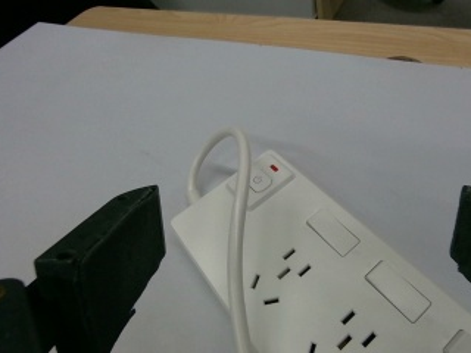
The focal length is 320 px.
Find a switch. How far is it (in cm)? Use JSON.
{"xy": [389, 283], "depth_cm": 15.7}
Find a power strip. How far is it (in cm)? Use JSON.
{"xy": [339, 297], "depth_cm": 15.7}
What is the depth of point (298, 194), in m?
0.20
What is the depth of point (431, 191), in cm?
21.1
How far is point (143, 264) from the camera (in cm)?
8.1
